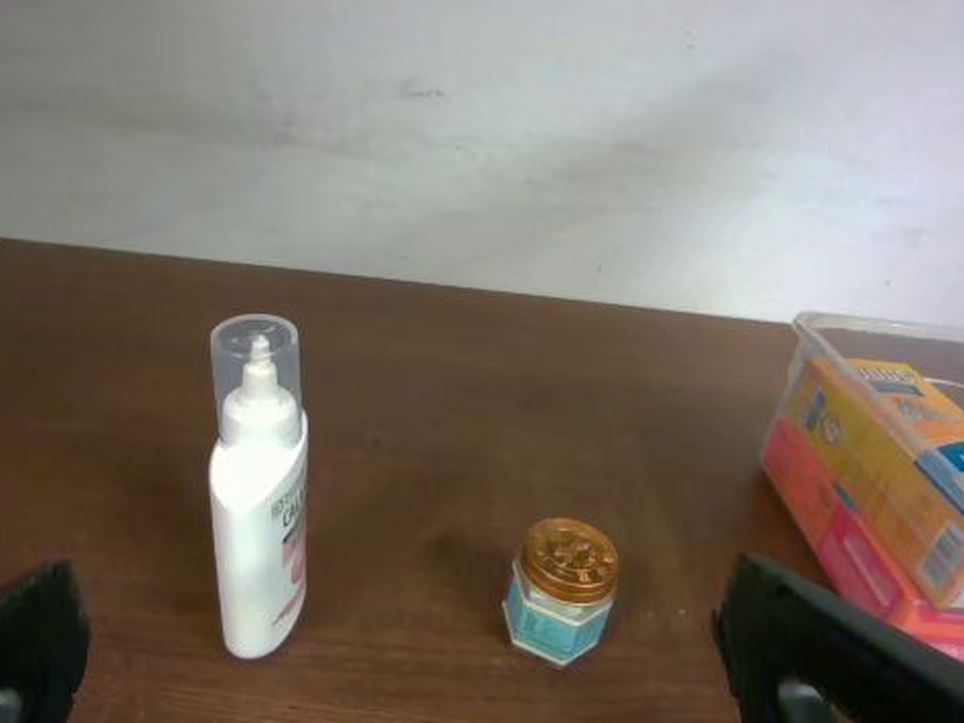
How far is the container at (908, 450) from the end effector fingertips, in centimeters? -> My estimate: 30.3cm.
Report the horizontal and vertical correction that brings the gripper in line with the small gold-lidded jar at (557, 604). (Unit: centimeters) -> Translate 6.0cm right and 13.2cm down.
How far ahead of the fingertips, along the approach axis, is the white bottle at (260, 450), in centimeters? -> 11.8cm along the approach axis.
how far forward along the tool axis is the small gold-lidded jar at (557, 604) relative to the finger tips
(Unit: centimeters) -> The small gold-lidded jar at (557, 604): 12.3cm.
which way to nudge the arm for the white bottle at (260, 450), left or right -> Pretty sure it's left.
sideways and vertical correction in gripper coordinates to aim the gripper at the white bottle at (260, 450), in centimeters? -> Move the gripper 5.1cm left and 5.5cm down.
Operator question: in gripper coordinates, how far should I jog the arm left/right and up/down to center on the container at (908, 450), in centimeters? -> Go 22.7cm right and 9.5cm down.
